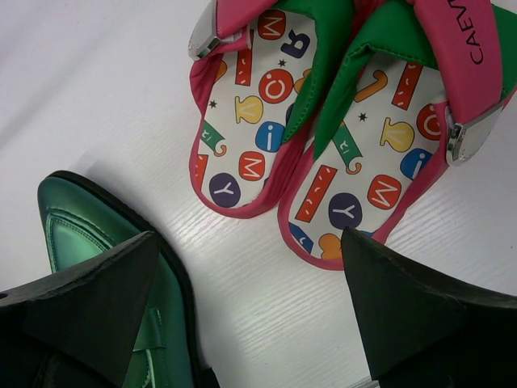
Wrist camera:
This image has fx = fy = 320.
Input: Is the flip-flop located at x=372, y=161 left or right of the robot hand?
Output: That's right.
Input: Ignoring left-right and up-down, how far ahead of the fingers along the gripper's axis is the flip-flop located at x=372, y=161?
Output: Estimated 0.078 meters.
